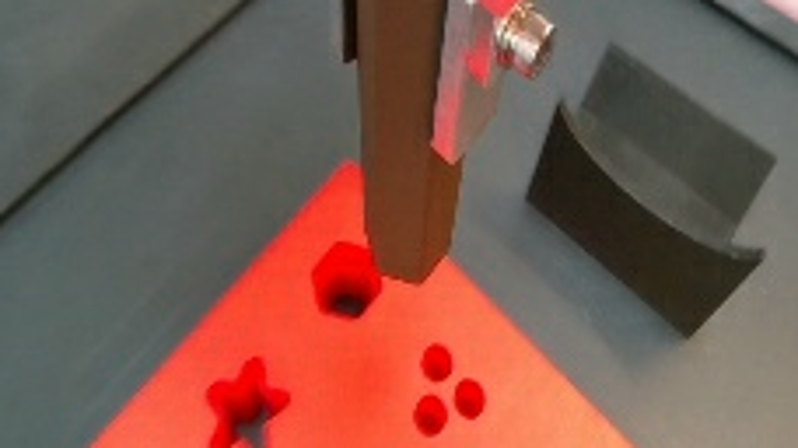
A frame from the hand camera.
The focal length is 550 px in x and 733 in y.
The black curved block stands 6.4 centimetres high.
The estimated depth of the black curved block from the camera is 37.6 centimetres.
